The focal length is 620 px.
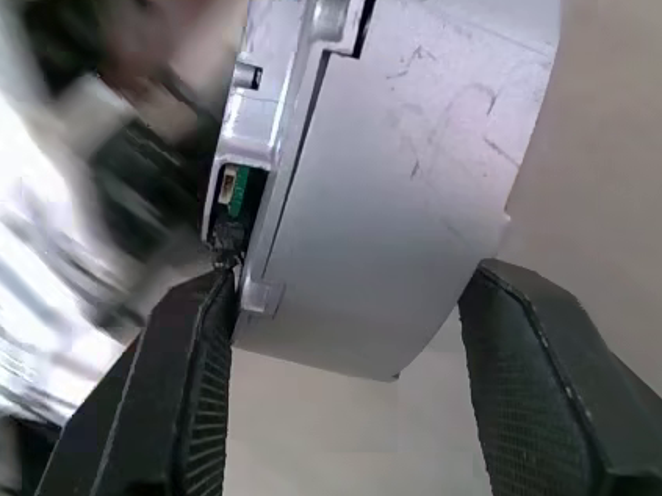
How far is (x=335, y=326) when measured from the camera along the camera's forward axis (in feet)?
0.296

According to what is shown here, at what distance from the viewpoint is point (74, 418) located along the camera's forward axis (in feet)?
0.211

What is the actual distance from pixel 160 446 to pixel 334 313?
0.113 ft

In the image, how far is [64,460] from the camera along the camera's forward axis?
0.060 metres

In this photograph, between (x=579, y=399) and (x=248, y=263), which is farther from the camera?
(x=248, y=263)

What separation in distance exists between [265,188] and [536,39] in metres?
0.040

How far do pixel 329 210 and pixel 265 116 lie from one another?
18mm

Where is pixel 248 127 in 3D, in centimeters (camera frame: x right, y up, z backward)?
(-1.2, 1.7, -8.8)

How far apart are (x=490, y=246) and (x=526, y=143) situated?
14 mm

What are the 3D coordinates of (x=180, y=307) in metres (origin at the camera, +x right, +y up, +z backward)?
(-0.019, -0.008, -0.078)

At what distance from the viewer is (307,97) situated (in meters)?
0.076

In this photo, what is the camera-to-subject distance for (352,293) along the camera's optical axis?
8.7cm

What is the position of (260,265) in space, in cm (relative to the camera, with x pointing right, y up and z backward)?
(-1.0, -0.2, -8.4)

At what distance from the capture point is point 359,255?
8.4cm

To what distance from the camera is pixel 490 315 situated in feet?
0.280

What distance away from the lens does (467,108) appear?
0.078 m

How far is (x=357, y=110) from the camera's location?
77mm

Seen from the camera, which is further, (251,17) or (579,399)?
(251,17)
